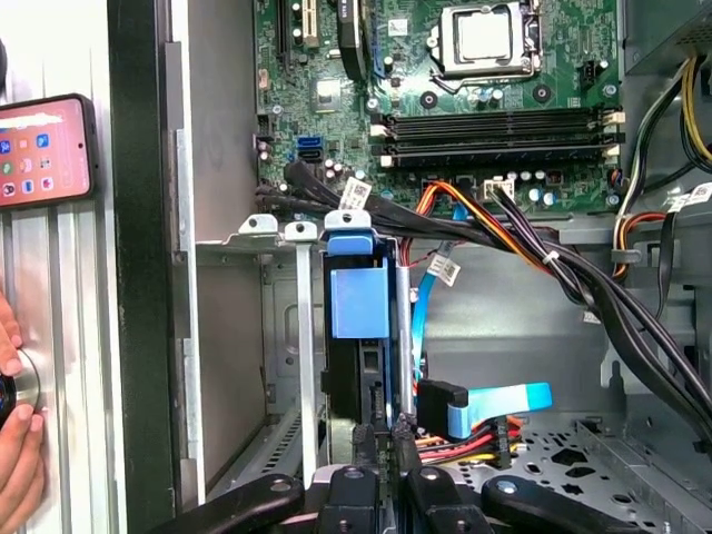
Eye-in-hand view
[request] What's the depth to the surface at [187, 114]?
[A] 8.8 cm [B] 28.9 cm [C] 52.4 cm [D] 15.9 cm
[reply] [D]
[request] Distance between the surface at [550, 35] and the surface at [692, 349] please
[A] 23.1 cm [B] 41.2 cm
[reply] [A]
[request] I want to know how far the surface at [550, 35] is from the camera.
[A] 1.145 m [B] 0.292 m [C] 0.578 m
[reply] [B]
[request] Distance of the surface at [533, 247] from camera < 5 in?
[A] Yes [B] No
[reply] [B]
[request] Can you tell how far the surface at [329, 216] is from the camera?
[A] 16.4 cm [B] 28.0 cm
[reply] [A]
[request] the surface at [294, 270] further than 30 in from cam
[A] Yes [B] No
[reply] [B]
